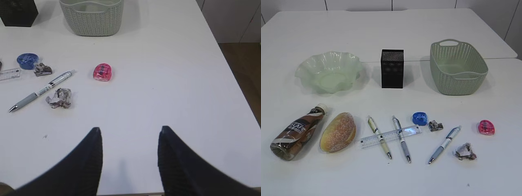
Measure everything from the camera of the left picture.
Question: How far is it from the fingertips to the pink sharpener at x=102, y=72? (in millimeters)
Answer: 321 mm

